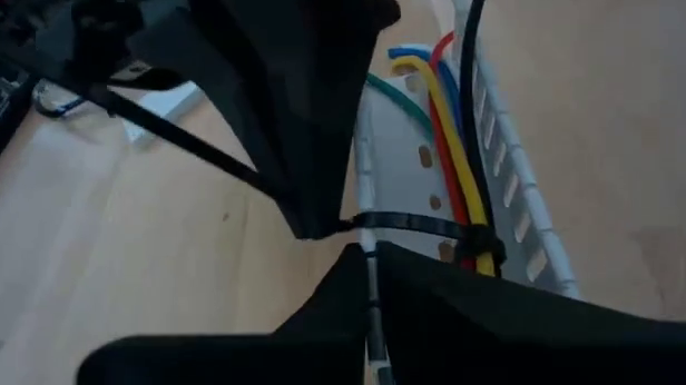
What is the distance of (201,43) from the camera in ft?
0.331

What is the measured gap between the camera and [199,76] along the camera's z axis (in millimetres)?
108

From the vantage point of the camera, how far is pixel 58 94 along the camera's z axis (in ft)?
1.368

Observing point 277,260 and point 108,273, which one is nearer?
point 277,260

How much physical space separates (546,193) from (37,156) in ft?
1.451

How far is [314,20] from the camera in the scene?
9.2 cm

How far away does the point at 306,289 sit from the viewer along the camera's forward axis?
16.7 cm

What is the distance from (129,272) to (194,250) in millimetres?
49

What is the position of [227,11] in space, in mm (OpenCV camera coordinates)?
(-32, -49, 98)

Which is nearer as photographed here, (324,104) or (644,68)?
(324,104)

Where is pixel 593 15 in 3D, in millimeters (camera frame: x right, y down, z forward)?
(131, -93, 189)

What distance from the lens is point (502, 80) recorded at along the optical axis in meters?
0.188

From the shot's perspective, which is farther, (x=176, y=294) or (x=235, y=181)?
(x=235, y=181)

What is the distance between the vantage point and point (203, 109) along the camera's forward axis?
0.282m

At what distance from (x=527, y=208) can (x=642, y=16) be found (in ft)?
0.484

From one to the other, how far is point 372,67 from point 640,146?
0.146m

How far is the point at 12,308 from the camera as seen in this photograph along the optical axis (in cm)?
24.3
